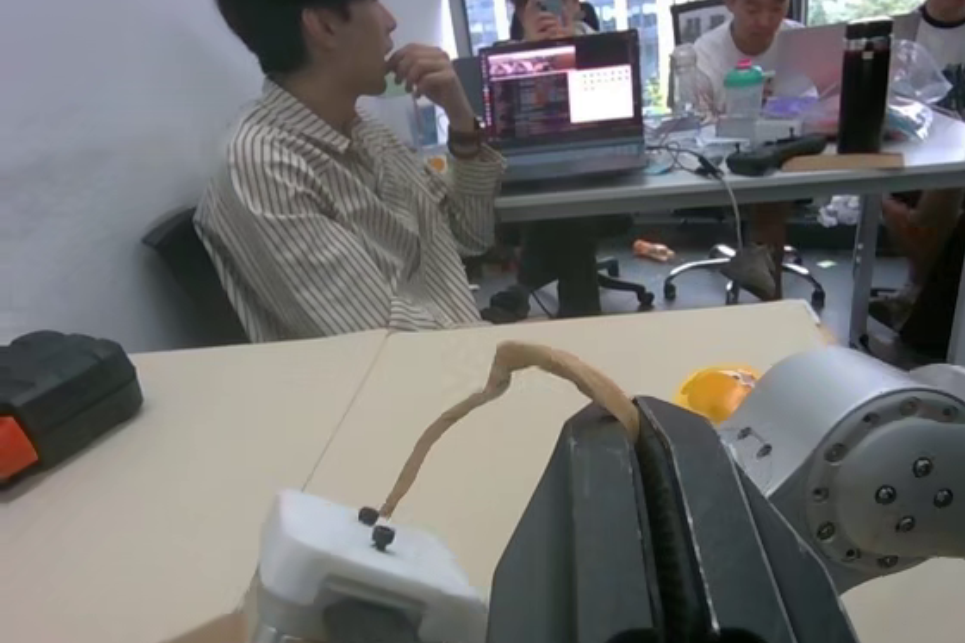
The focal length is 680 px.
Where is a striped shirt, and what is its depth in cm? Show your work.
Pixel: (331, 231)
Endpoints: (205, 193), (465, 274)
Span in the image = √((465 − 205)² + (274 − 193)²) = 272 px
True span ≈ 37.2 cm
Distance from the camera = focal length × true span ÷ span in the image = 680 × 37.2 ÷ 272 = 93.0 cm
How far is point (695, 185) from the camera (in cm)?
113.0
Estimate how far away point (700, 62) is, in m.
1.713
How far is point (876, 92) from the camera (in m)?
1.063
